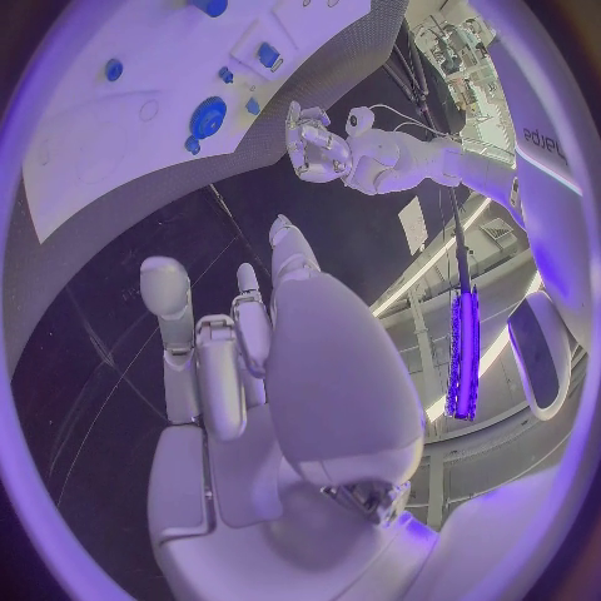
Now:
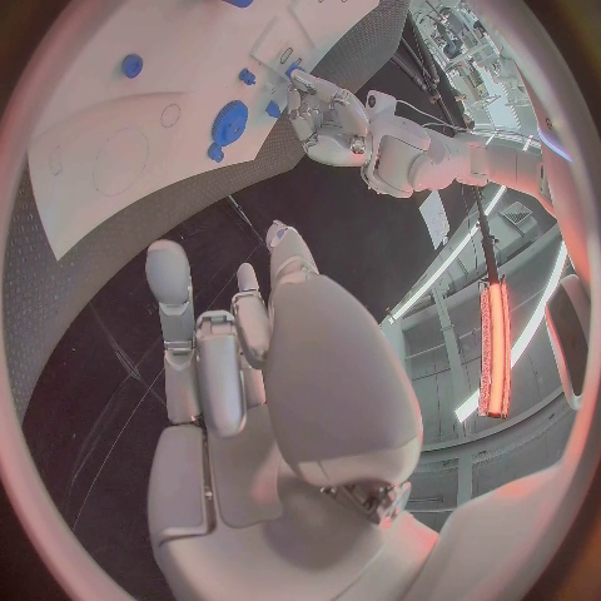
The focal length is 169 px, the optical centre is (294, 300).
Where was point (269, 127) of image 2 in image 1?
[249, 123]
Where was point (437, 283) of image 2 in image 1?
[414, 288]
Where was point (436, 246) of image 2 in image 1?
[413, 251]
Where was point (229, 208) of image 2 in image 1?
[209, 197]
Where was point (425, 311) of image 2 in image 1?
[400, 313]
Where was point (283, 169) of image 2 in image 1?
[264, 163]
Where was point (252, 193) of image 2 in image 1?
[233, 184]
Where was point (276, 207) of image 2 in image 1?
[255, 199]
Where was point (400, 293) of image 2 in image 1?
[374, 294]
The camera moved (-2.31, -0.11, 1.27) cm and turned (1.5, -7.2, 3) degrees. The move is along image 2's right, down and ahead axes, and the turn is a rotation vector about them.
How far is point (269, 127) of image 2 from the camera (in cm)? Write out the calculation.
Match in image 1: (249, 123)
Lens distortion: too large to triangulate
Estimated depth ≈ 28.5 cm
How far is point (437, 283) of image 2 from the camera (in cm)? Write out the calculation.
Match in image 1: (414, 288)
Lens distortion: too large to triangulate
Estimated depth ≈ 230.1 cm
